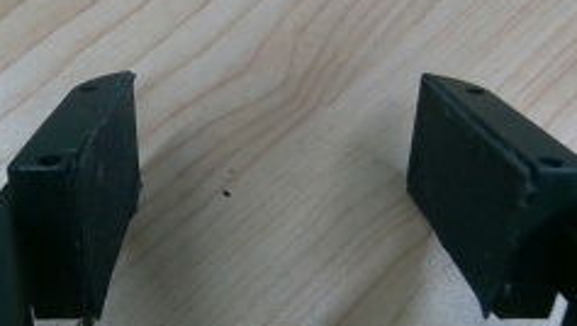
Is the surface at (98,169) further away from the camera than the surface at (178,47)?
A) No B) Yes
A
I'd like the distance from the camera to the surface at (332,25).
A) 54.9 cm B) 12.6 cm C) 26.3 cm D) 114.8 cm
B
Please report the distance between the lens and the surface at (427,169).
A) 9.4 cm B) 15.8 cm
A
